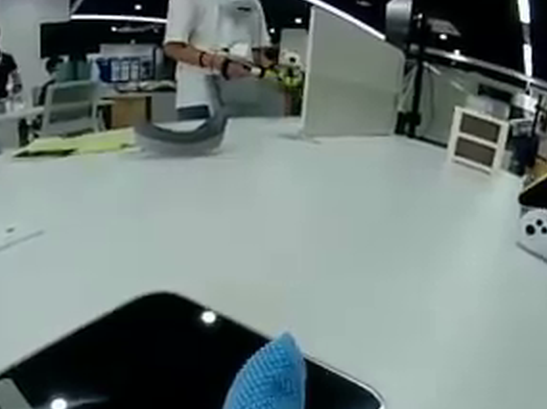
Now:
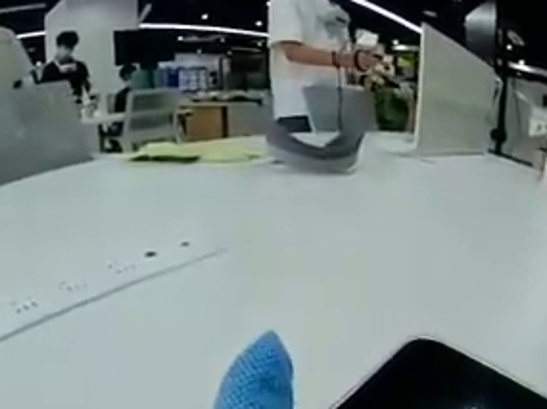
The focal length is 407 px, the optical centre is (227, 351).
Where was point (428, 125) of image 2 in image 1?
[317, 107]
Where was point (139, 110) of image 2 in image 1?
[58, 103]
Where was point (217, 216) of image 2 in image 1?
[55, 203]
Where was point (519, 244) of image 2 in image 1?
[361, 209]
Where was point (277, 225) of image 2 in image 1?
[100, 207]
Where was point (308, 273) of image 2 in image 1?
[98, 246]
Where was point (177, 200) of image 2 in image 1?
[30, 191]
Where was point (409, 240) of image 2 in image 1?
[224, 210]
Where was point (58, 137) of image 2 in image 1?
out of view
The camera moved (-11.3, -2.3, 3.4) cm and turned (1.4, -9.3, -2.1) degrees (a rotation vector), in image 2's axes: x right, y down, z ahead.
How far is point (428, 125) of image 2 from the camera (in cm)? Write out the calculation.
Match in image 1: (317, 107)
Lens distortion: too large to triangulate
Estimated depth ≈ 82.2 cm
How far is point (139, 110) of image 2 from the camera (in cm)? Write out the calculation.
Match in image 1: (58, 103)
Lens distortion: too large to triangulate
Estimated depth ≈ 244.7 cm
